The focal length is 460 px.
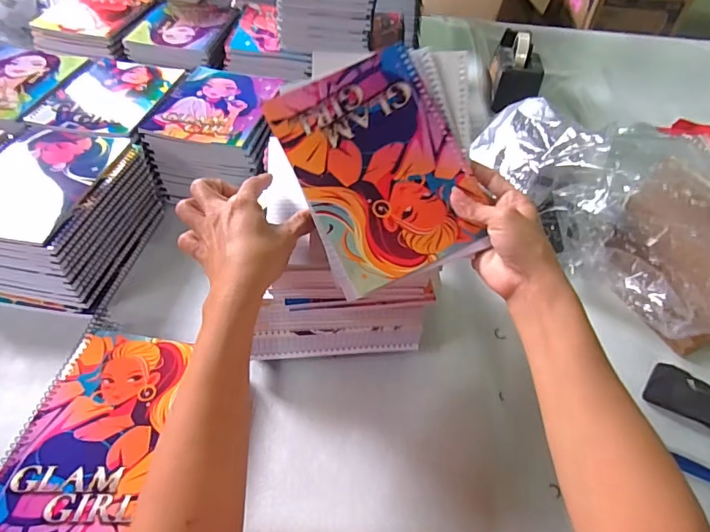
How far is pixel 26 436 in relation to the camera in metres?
0.412

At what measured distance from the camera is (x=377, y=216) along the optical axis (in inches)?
15.69

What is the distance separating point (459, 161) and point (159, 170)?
44.5 centimetres

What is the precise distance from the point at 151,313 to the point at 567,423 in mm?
474

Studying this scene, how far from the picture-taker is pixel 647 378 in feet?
1.714

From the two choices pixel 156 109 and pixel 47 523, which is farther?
pixel 156 109

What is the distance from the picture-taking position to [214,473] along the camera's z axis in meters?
0.287

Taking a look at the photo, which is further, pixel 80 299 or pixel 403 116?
pixel 80 299

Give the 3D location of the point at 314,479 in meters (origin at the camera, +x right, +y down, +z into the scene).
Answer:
(-0.039, 0.206, 0.443)

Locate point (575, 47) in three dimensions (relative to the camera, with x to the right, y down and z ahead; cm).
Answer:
(50.5, -50.1, 105.4)

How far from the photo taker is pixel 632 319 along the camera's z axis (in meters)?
0.581

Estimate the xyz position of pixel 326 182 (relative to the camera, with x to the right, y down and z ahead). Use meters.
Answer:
(-0.025, -0.073, 0.402)

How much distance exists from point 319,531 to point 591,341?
28.5 cm

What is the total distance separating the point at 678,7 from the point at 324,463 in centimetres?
182.6

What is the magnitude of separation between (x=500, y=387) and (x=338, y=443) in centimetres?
18.9

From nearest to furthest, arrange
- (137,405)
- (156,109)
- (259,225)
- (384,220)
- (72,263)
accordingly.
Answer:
(259,225)
(384,220)
(137,405)
(72,263)
(156,109)

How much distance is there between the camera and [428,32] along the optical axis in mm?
1024

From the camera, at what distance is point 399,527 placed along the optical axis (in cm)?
41.4

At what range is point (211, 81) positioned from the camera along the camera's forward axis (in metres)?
0.714

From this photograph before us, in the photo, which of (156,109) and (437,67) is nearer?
(437,67)

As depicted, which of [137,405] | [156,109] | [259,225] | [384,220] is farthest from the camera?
[156,109]

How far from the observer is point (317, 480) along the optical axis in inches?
17.41

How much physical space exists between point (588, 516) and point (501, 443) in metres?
0.172
